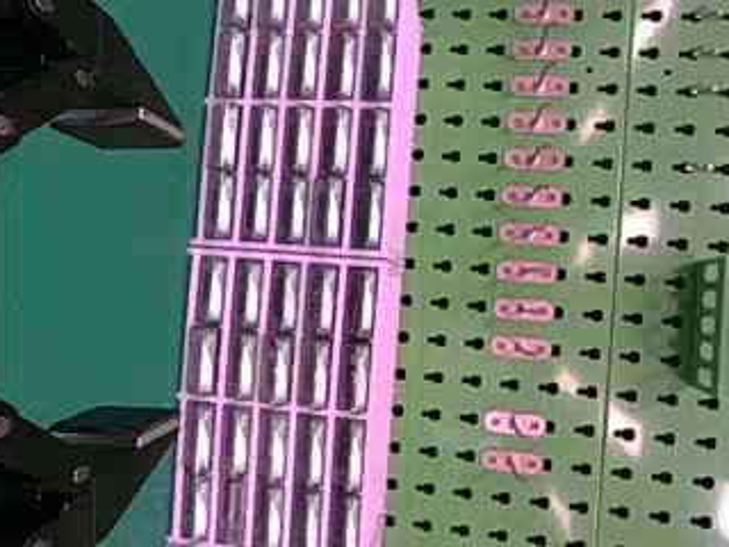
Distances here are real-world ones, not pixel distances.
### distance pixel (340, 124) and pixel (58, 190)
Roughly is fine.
approx. 11 inches

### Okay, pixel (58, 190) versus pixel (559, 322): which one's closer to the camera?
pixel (58, 190)

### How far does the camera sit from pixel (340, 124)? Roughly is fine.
approx. 21 inches

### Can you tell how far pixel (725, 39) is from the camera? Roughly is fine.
approx. 23 inches

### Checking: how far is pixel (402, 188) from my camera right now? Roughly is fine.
approx. 24 inches

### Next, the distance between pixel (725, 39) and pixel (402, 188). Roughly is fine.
approx. 18 inches

